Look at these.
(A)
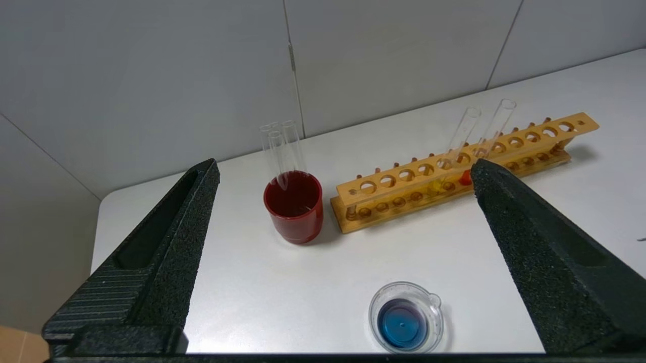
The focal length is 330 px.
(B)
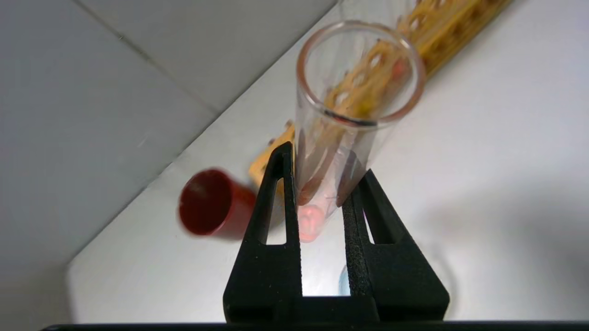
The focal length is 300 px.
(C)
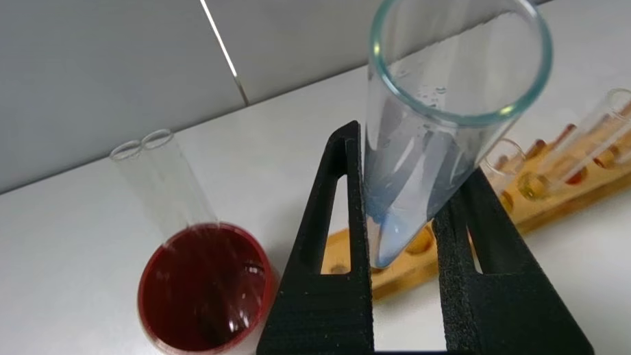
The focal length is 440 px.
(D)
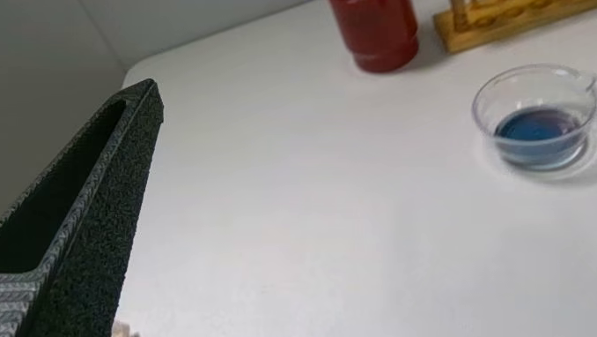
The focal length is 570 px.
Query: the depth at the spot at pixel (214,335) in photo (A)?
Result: 440 millimeters
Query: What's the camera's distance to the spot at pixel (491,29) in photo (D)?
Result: 520 millimeters
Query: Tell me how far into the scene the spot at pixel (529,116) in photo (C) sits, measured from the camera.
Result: 401 millimeters
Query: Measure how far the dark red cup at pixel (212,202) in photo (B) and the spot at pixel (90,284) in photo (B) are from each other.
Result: 302 millimeters
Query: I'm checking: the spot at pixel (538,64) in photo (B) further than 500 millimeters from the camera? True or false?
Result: False
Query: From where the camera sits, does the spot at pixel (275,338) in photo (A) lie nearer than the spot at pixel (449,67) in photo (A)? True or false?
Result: True
